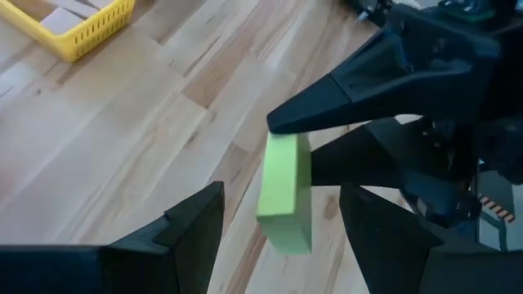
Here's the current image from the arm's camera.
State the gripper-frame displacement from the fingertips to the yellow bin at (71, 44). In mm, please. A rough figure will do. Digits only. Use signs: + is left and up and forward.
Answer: [+197, +64, +176]
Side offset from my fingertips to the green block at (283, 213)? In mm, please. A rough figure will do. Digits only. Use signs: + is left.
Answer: +2
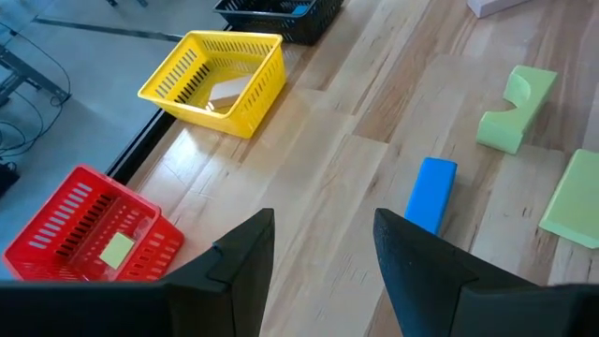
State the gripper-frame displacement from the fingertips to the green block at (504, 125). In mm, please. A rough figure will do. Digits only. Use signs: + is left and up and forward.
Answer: [-137, +12, +121]
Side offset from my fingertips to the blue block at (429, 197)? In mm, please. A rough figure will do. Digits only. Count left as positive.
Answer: -84
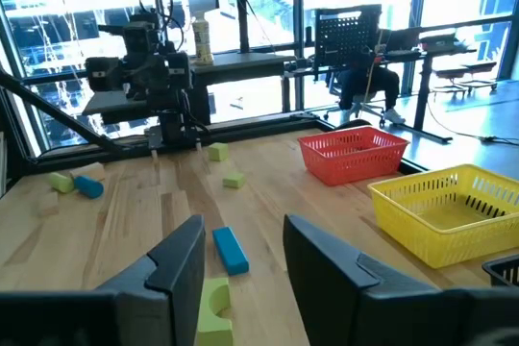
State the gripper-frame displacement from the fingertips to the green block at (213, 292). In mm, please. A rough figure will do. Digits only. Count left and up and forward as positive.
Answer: [+13, -150, +137]
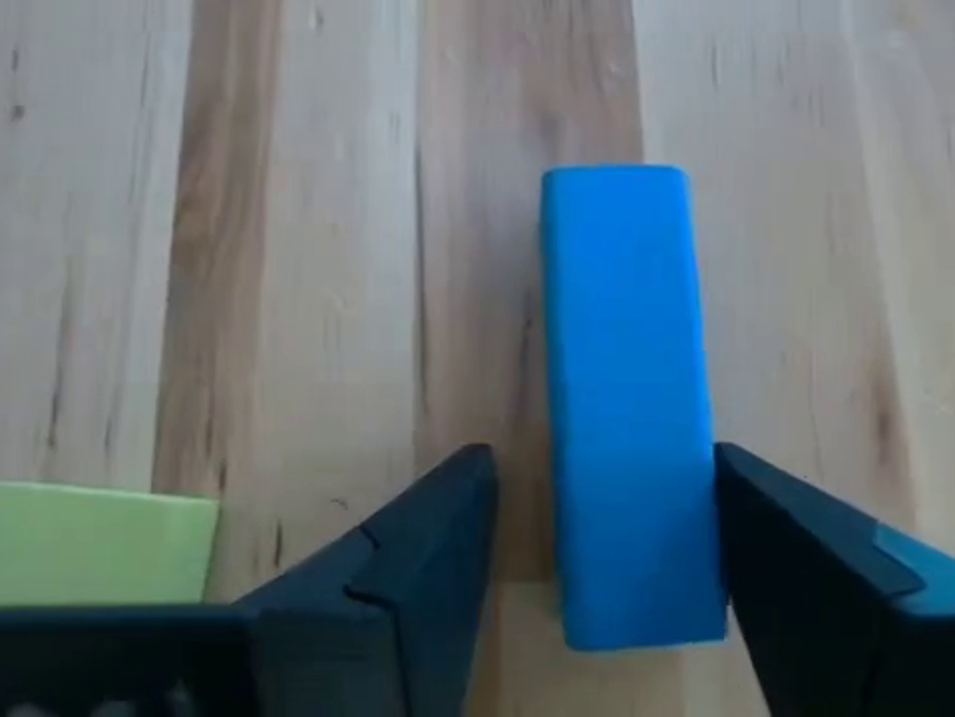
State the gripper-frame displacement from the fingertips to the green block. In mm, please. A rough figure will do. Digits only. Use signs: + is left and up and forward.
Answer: [+77, -1, -20]
